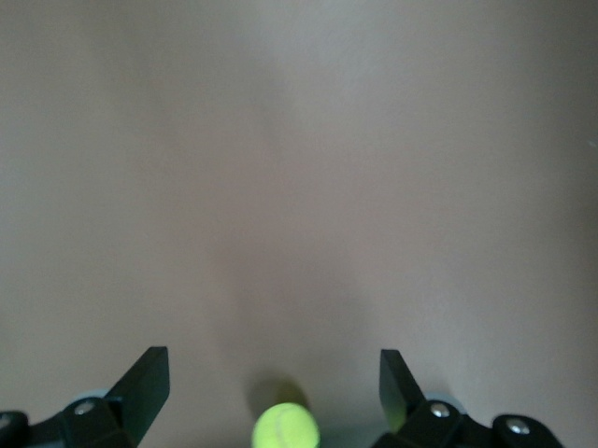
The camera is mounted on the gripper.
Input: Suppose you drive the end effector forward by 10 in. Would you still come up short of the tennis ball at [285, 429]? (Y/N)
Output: N
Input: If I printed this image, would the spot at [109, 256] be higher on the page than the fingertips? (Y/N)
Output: Y
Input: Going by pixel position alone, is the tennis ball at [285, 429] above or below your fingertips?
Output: below
